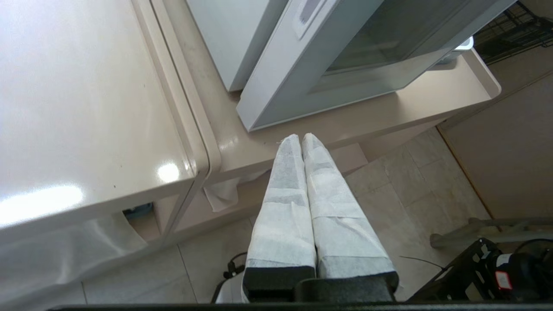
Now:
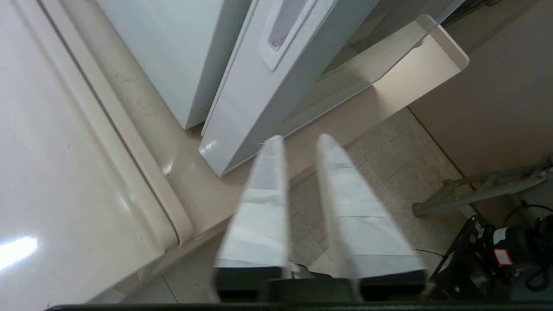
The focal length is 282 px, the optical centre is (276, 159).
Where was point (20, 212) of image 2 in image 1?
[106, 122]
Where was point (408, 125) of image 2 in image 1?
[440, 156]
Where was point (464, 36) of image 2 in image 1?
[513, 75]
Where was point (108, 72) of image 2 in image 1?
[180, 40]
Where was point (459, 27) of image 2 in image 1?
[509, 65]
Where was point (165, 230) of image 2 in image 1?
[201, 155]
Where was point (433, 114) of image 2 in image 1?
[469, 149]
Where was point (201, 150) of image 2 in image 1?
[237, 108]
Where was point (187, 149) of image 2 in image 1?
[227, 108]
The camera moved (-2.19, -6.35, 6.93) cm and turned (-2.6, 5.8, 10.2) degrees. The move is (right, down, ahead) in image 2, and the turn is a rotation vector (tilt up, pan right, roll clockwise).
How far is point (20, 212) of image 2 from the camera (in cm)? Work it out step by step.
In image 1: (106, 122)
Lens distortion: small
Corrected for the turn = (106, 122) rotated by (2.6, -5.8, -10.2) degrees = (58, 142)
Disparity in y = 142 − 212 = -70 px
Pixels from centre = 142 − 159 = -17 px
Depth = (focal length × move down − pixels from centre × move ahead) ÷ disparity = (282 × (-6.35) − (-17) × 6.93) ÷ (-70) = (-1790.7 − (-117.81)) ÷ (-70) = -1672.89 ÷ (-70) = 23.9 cm
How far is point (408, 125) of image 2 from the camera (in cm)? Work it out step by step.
In image 1: (440, 156)
Lens distortion: small
Corrected for the turn = (440, 156) rotated by (2.6, -5.8, -10.2) degrees = (400, 119)
Disparity in x = 400 − 408 = -8 px, too small to triangulate
Depth ≈ 213.7 cm
